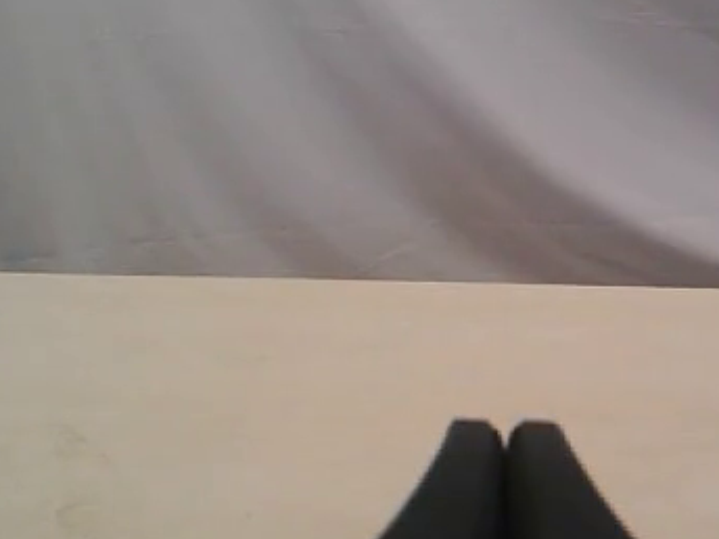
Operator: How much farther from the viewer is pixel (78, 82) than pixel (646, 537)? Roughly is fine.
Robot: Pixel (78, 82) sits 30 inches further back.
Operator: Is pixel (494, 99) located more distant from the camera compared to pixel (101, 343)? Yes or no?
Robot: yes
Operator: Not the pixel distance, the real one: how far is pixel (287, 364) from pixel (494, 99)? Roughly is fine.
Robot: Best guess: 20 inches.
Operator: depth of pixel (247, 145)
Roughly is fine.
Robot: That's 46 inches.
Operator: Is pixel (287, 364) more distant from the camera than 20 inches? Yes or no?
Robot: yes
Operator: Estimate how far from the lens pixel (36, 203) is. Roughly is fine.
Robot: 53 inches from the camera.
